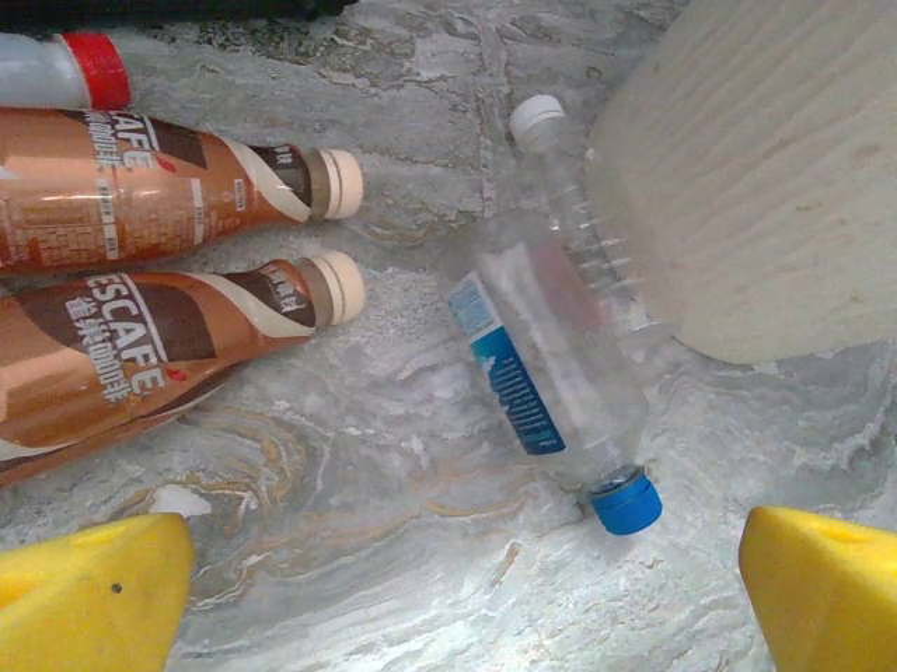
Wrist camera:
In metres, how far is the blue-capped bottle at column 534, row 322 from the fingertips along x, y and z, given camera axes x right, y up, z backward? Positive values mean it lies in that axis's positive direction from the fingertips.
(0.034, 0.041, -0.154)
